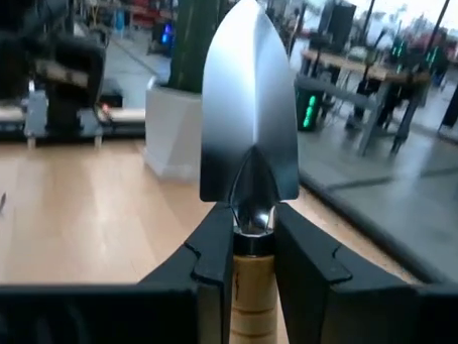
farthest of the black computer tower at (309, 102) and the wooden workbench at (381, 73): the black computer tower
